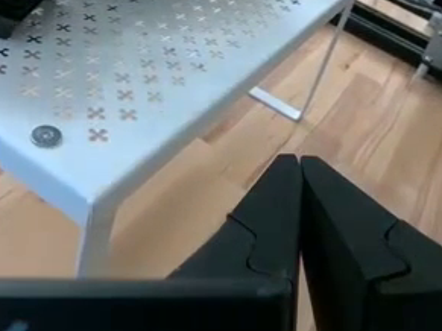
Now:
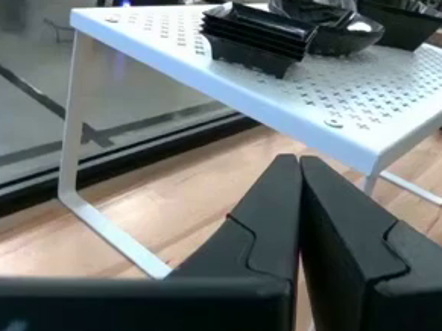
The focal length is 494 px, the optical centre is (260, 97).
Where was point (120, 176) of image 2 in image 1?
out of view
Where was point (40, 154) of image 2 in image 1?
out of view
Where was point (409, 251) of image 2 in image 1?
on the gripper
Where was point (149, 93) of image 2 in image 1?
out of view
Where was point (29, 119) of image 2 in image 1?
out of view
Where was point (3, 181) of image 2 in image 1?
out of view
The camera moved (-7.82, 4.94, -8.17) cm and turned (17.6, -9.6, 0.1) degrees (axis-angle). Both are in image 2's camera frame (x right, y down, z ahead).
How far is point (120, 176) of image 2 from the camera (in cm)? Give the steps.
In image 1: out of view, so can't triangulate
Estimated depth ≈ 43.0 cm
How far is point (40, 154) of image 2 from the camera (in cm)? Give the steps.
In image 1: out of view, so can't triangulate
Estimated depth ≈ 199.6 cm
